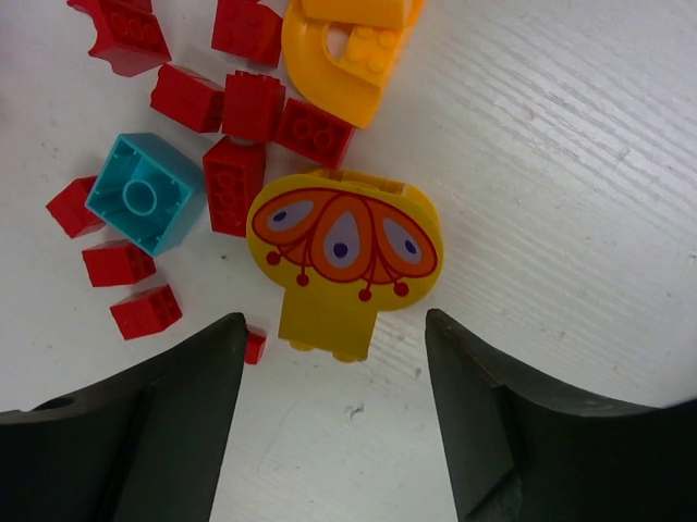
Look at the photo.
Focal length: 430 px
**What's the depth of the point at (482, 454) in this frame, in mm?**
~85 millimeters

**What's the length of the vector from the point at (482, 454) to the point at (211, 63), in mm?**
~150 millimeters

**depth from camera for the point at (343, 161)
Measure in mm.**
~156 millimeters

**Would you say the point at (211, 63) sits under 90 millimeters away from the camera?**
no

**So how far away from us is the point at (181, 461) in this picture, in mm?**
~91 millimeters

